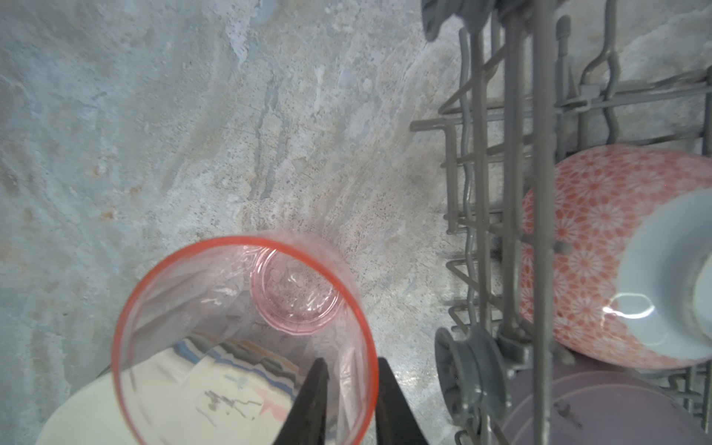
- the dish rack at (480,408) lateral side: Right
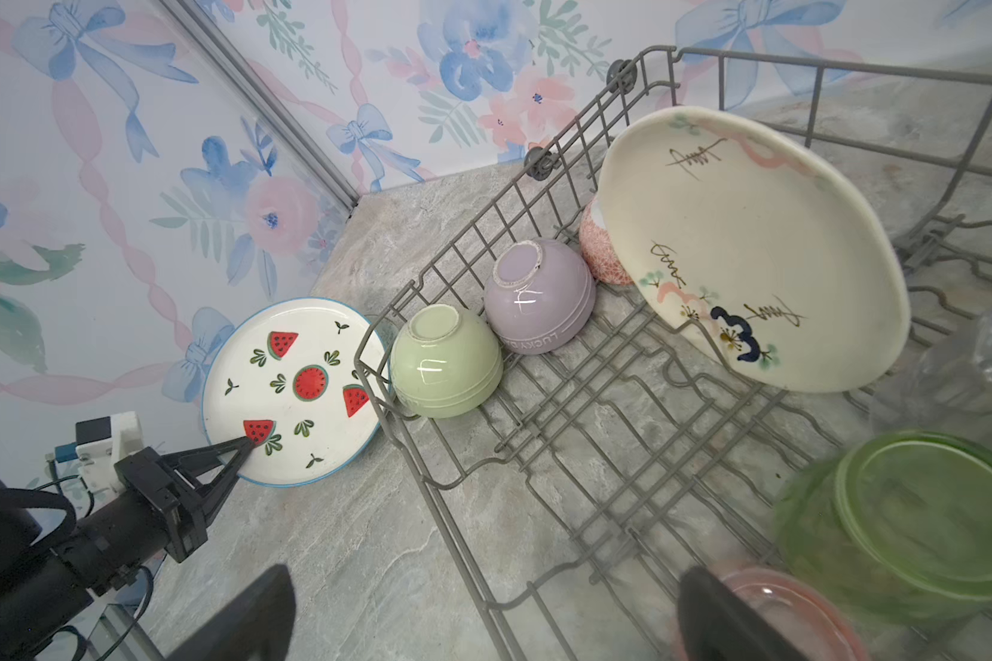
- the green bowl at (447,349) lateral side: Left
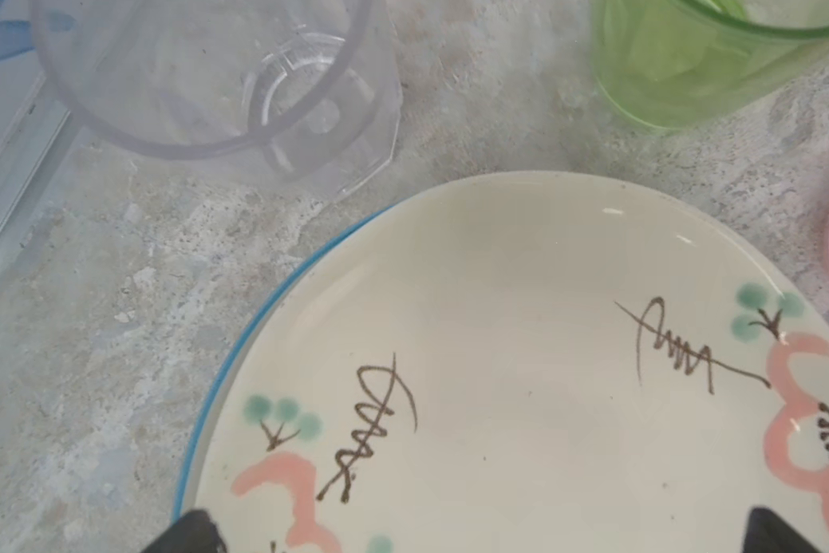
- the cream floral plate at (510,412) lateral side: Right
